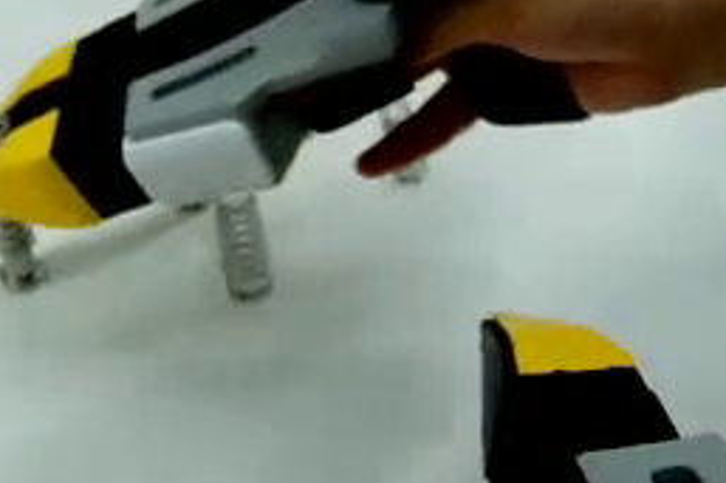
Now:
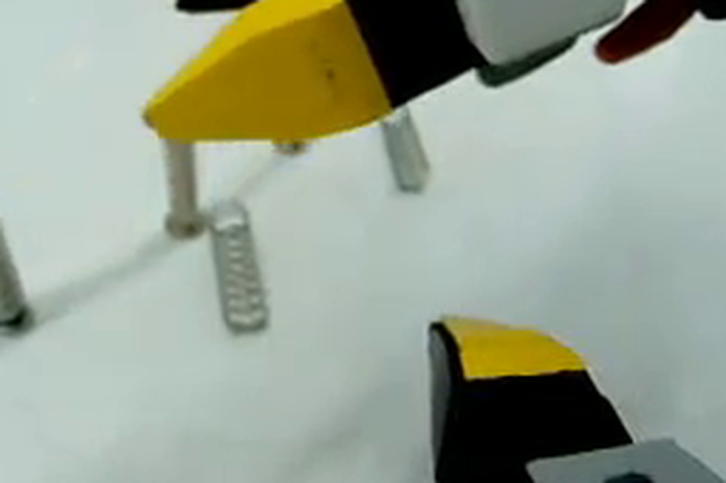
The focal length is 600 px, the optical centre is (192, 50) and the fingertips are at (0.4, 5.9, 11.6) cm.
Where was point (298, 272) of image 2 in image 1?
[301, 245]
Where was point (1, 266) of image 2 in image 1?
[15, 221]
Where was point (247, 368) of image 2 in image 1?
[248, 332]
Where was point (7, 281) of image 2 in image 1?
[20, 235]
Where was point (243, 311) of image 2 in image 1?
[246, 280]
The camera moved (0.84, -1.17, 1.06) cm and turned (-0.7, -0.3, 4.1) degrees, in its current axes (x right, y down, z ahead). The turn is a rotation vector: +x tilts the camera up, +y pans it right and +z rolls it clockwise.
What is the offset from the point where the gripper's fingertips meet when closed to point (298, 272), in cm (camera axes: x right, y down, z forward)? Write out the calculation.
Match in image 1: (301, 245)
Lens distortion: too large to triangulate
Depth by eye ≈ 20.5 cm
Right of the camera ≈ 3.8 cm
Down from the camera ≈ 8.1 cm
Offset = (right, down, depth) − fingertips = (3.8, 8.1, 20.5) − (0.4, 5.9, 11.6) = (3.4, 2.2, 8.9) cm
Between the fingers? no
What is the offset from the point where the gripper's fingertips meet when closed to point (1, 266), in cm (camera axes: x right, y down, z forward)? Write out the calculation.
Match in image 1: (15, 221)
Lens distortion: too large to triangulate
Depth by eye ≈ 17.3 cm
Right of the camera ≈ -6.0 cm
Down from the camera ≈ 6.8 cm
Offset = (right, down, depth) − fingertips = (-6.0, 6.8, 17.3) − (0.4, 5.9, 11.6) = (-6.4, 0.9, 5.7) cm
Between the fingers? no
